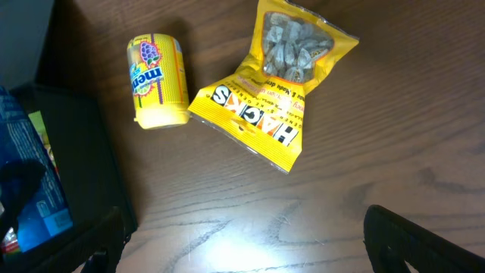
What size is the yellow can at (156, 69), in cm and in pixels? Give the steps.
Actual span ≈ 9.2 cm
Opposite edges: (152, 33), (163, 126)
Apparent span = √((163 − 152)² + (126 − 33)²) = 94 px
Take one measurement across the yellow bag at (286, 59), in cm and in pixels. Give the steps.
Actual span ≈ 14.4 cm
Opposite edges: (238, 139), (314, 14)
Apparent span = √((314 − 238)² + (139 − 14)²) = 146 px
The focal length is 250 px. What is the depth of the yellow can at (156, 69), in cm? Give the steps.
Distance from the camera = focal length × actual span ÷ apparent span = 250 × 9.2 ÷ 94 = 24.5 cm
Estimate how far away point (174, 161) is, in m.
0.299
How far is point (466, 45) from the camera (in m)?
0.237
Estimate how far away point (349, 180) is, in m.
0.261
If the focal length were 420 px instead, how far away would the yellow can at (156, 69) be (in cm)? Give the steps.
Distance from the camera = focal length × actual span ÷ apparent span = 420 × 9.2 ÷ 94 = 41.1 cm
